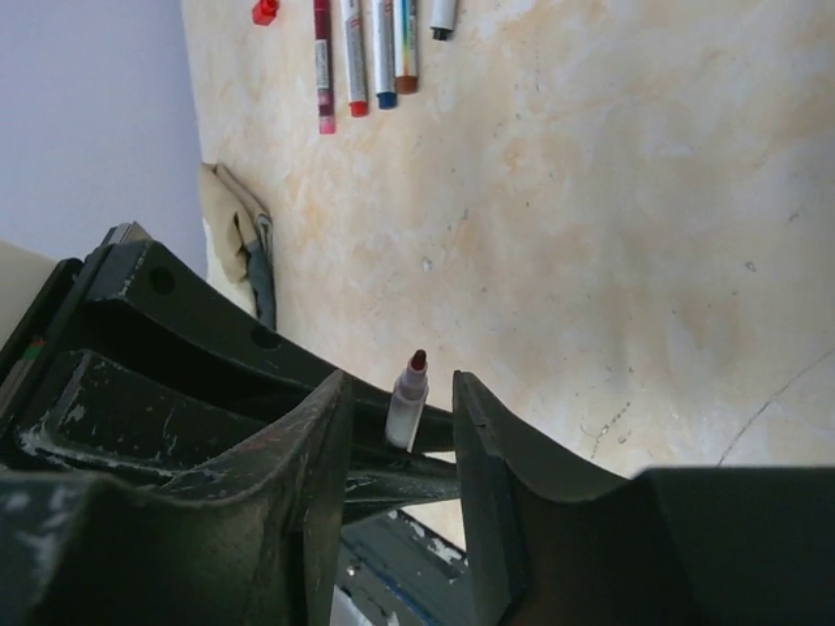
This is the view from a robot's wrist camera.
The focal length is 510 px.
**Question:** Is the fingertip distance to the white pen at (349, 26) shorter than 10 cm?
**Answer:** No.

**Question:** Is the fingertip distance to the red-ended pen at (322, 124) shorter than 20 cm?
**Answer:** No.

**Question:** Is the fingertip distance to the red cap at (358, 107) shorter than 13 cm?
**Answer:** No.

